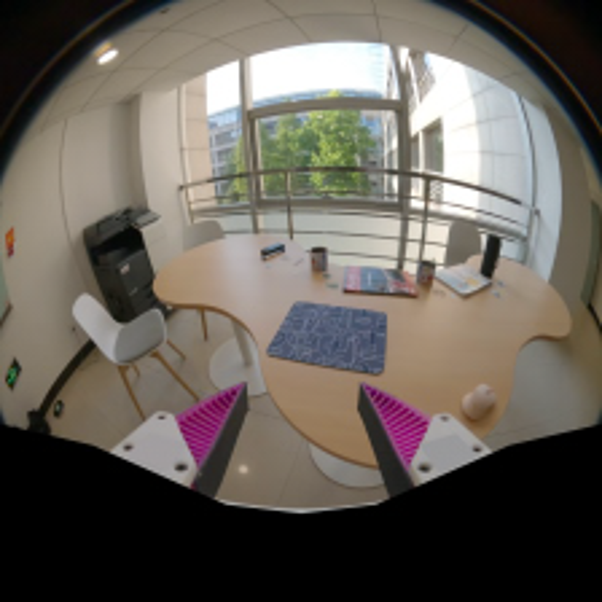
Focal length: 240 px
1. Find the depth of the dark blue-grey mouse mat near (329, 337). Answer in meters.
0.634 meters
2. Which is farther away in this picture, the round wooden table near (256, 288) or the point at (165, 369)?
the point at (165, 369)
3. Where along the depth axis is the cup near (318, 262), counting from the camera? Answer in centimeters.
95.8 centimeters
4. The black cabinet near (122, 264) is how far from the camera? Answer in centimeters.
141.3 centimeters
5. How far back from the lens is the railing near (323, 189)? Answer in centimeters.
207.2 centimeters
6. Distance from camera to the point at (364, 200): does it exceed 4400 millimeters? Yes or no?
no
